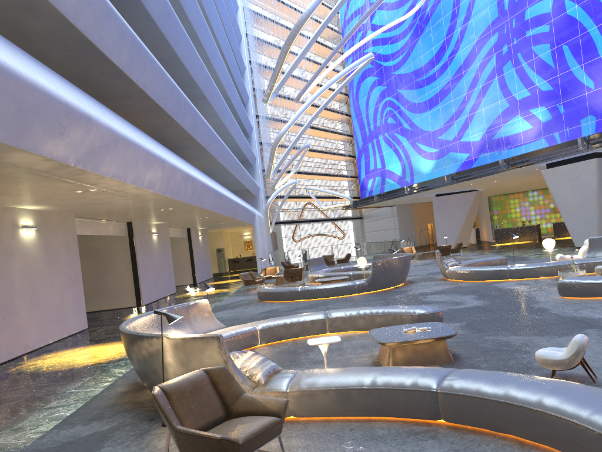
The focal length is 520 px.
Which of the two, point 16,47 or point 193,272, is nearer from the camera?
point 16,47

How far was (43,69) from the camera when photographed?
763 cm

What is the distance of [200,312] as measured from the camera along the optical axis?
956 centimetres

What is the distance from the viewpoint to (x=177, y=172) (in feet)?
46.4

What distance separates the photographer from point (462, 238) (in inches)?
1488

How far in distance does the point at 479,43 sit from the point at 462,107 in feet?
12.1

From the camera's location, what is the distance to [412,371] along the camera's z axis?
5.24 m

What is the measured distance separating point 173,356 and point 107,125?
5044 mm

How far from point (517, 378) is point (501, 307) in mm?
6624

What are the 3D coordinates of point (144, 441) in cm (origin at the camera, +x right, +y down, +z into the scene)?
(-161, 203, 536)

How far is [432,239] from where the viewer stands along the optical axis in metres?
50.7

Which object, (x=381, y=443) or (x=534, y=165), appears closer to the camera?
(x=381, y=443)

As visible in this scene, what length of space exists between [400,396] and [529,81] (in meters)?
25.1

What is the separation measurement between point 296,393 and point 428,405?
1330mm

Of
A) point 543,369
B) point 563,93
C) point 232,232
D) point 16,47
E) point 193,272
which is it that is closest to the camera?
point 543,369

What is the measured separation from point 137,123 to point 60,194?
827cm

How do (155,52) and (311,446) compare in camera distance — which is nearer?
(311,446)

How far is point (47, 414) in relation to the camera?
6.81 m

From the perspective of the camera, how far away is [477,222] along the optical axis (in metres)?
61.2

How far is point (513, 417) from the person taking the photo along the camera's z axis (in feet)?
14.0

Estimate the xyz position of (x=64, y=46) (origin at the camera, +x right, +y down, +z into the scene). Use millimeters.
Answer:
(-5222, -4354, 11527)

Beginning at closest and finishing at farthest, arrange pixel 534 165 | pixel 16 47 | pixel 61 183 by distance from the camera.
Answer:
pixel 16 47
pixel 61 183
pixel 534 165

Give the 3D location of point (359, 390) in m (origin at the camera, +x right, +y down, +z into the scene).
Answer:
(0.58, 1.45, 5.17)
